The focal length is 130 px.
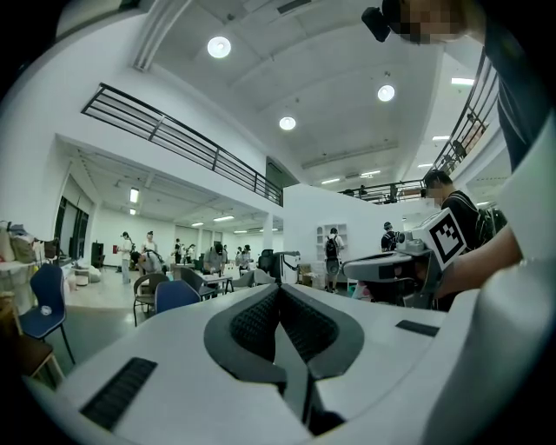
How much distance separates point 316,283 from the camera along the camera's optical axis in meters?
3.673

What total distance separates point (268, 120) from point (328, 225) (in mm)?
5166

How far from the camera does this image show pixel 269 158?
6.646 meters

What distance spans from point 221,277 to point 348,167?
373.24 inches

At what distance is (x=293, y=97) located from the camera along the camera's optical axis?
3.959 metres

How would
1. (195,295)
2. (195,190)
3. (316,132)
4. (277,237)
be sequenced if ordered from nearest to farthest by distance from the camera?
(195,295) < (195,190) < (316,132) < (277,237)

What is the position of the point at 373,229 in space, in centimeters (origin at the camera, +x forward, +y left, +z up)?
(371.7, -302.2, -29.4)

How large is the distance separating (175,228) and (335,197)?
25.362 ft

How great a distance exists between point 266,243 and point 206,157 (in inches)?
128.69

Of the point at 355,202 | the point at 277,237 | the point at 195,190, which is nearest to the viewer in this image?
the point at 195,190

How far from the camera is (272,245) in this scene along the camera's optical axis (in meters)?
4.546

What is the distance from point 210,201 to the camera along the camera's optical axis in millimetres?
4121

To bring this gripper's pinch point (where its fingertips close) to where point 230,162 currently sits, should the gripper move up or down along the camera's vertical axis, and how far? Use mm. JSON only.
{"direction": "up", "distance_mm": 1745}

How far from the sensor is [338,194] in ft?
14.865

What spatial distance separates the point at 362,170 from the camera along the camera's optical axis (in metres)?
8.242

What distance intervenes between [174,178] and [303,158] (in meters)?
7.171

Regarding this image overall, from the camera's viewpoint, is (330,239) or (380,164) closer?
(330,239)

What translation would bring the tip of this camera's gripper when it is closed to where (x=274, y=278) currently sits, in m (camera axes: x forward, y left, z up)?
(2.366, 0.116, -1.113)

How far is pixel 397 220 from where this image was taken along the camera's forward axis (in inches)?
137.93

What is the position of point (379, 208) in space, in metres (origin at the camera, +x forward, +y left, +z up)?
(3.817, -3.373, 0.400)

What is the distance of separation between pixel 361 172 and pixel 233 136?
875.4 centimetres

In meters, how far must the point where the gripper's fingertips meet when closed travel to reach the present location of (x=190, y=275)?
2.287

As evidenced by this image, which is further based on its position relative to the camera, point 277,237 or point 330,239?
point 277,237

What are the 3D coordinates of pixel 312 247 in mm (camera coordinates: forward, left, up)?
(4511, -1159, -968)

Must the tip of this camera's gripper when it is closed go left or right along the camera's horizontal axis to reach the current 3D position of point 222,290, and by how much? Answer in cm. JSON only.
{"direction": "left", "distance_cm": 144.7}

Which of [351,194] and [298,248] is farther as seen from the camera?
[351,194]

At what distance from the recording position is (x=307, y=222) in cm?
485.3
